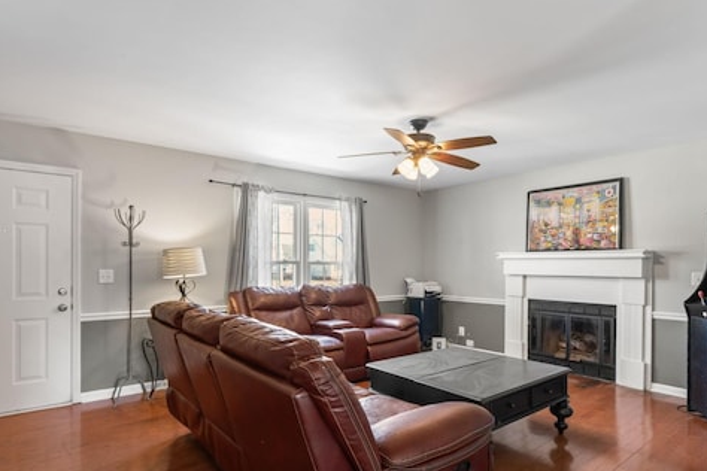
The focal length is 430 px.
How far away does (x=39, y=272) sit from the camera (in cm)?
388

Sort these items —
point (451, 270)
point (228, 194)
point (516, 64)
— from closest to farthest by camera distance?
point (516, 64) < point (228, 194) < point (451, 270)

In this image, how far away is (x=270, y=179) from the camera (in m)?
5.22

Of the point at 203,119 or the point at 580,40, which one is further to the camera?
the point at 203,119

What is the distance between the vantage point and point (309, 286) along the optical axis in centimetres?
510

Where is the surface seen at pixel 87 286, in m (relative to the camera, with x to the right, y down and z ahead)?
(-2.45, 0.49, 4.09)

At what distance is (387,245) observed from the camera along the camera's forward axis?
6251 millimetres

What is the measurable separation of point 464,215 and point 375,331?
2379 mm

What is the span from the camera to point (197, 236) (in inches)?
185

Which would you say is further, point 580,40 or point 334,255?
point 334,255

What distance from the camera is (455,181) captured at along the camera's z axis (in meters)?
5.93

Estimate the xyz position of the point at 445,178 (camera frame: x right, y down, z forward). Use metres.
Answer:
(1.25, -0.76, 5.76)

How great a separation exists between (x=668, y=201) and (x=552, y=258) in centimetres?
126

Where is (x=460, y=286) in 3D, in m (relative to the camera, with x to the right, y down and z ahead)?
(1.57, 0.76, 6.11)

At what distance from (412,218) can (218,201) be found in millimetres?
2956

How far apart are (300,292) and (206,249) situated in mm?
1136

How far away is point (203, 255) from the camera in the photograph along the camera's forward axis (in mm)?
4709

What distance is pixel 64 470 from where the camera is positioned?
265 centimetres

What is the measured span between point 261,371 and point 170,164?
3.52m

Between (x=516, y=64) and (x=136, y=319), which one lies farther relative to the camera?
(x=136, y=319)

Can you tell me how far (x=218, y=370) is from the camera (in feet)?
6.40

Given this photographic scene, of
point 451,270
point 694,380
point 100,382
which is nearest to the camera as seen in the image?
point 694,380

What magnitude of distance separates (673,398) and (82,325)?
553 cm
